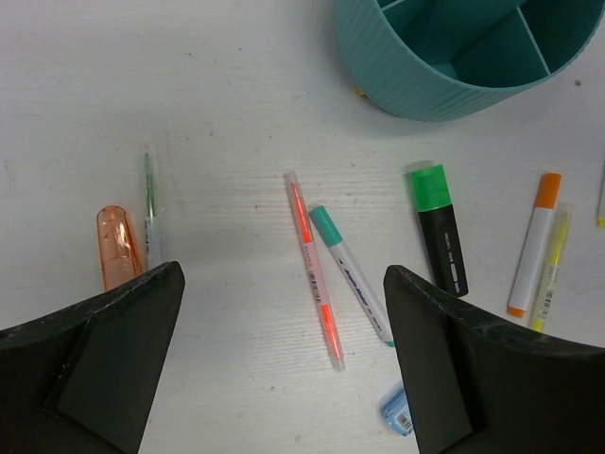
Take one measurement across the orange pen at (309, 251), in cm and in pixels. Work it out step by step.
True size: about 15.7 cm
Endpoints: (290, 172), (339, 370)
Apparent size = sqrt((339 - 290)^2 + (370 - 172)^2) = 204 px
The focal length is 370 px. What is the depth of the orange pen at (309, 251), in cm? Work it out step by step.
Distance from the camera = focal length * true size / apparent size = 370 * 15.7 / 204 = 28.5 cm
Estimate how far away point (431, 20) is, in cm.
22.5
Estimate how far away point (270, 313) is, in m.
0.281
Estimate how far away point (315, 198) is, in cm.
28.6
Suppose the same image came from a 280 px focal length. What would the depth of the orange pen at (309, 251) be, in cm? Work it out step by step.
Distance from the camera = focal length * true size / apparent size = 280 * 15.7 / 204 = 21.5 cm
